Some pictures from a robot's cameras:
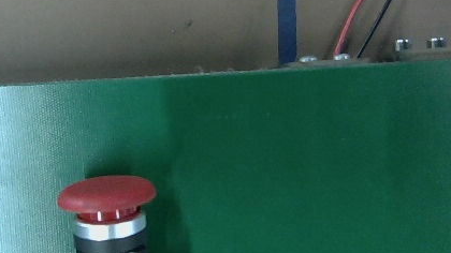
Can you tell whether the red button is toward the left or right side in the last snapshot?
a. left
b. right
a
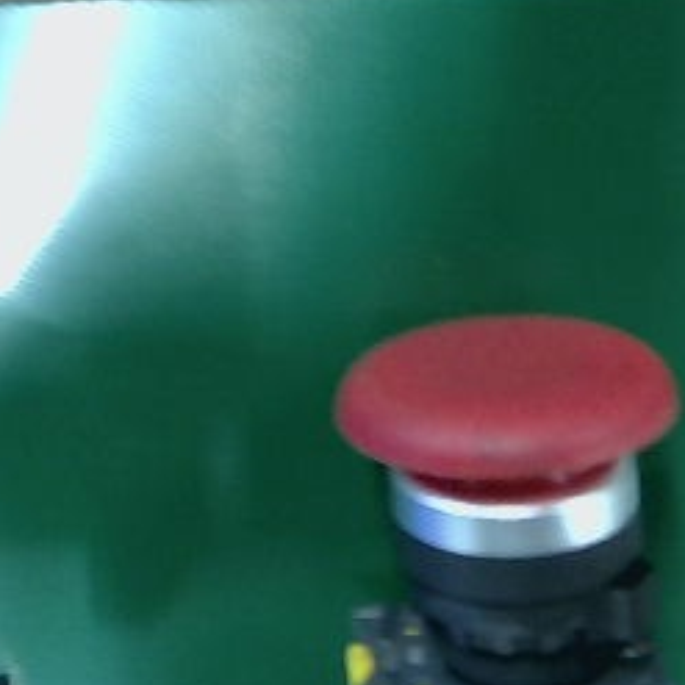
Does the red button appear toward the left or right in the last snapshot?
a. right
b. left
a
